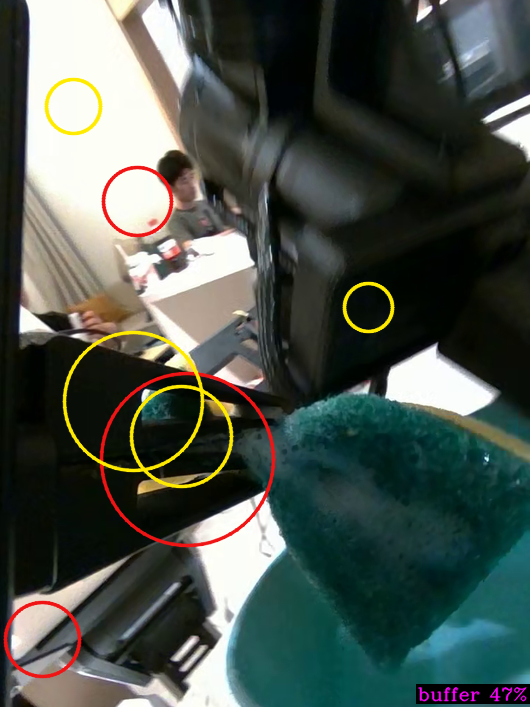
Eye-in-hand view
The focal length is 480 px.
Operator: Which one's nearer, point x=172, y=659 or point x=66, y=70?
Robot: point x=172, y=659
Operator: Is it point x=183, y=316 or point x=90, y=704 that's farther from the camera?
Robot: point x=183, y=316
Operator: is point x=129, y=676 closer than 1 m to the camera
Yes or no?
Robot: yes
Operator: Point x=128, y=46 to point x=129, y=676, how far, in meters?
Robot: around 3.25 m
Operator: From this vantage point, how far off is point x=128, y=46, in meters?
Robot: around 2.91 m
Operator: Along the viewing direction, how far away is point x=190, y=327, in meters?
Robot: around 1.66 m
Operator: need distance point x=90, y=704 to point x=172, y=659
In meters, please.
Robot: around 0.37 m
